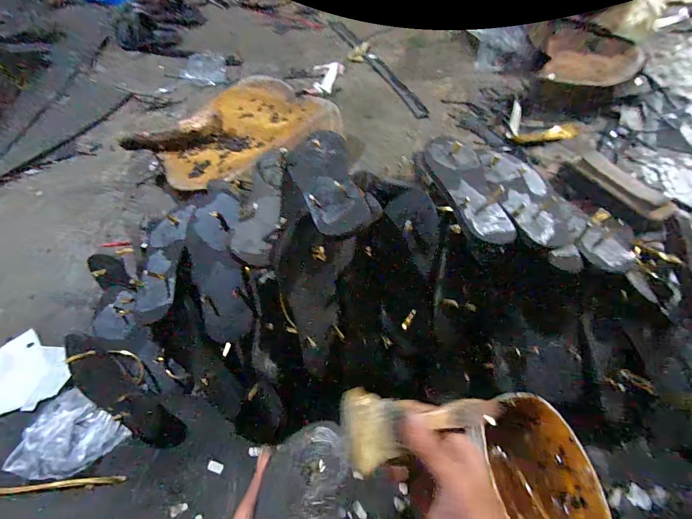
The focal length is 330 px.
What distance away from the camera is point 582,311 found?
51.3 cm

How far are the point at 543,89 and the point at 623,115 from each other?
0.225 m

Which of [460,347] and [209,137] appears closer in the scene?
[460,347]

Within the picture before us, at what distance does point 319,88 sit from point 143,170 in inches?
24.29

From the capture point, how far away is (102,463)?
527 mm

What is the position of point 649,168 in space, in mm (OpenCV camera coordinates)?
(773, -233, 847)

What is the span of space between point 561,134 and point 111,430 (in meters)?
1.253

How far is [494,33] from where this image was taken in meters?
1.120

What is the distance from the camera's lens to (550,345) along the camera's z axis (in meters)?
0.511

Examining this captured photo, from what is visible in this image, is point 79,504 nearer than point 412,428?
No

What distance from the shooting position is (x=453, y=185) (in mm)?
502

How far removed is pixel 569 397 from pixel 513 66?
3.405 feet

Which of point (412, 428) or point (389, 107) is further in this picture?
point (389, 107)

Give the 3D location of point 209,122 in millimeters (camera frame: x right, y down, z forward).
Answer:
(-366, -366, 891)

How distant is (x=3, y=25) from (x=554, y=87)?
7.030ft

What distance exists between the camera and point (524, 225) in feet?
1.564

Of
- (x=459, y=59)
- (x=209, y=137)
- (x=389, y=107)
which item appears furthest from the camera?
(x=459, y=59)

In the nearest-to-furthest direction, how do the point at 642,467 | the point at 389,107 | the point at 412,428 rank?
the point at 412,428, the point at 642,467, the point at 389,107

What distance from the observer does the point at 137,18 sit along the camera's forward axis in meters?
1.262

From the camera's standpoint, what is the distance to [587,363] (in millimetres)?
515

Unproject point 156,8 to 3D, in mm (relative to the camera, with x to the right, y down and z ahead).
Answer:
(-738, -977, 1293)

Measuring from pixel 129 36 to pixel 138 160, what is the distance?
1.872 ft

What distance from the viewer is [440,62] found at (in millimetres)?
1167
